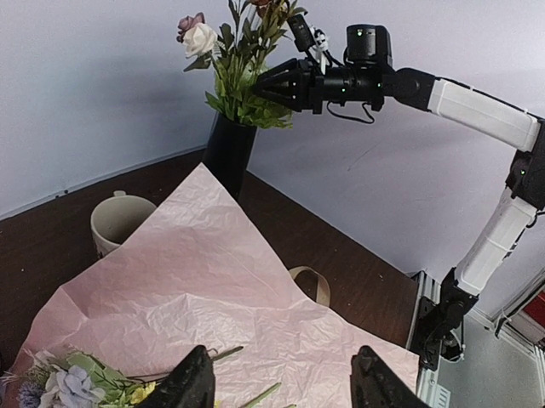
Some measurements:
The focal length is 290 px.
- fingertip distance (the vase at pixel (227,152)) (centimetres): 44.0
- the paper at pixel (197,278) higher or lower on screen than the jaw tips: higher
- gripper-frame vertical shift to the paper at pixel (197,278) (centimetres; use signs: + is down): 14.9
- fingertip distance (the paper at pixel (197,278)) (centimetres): 30.3
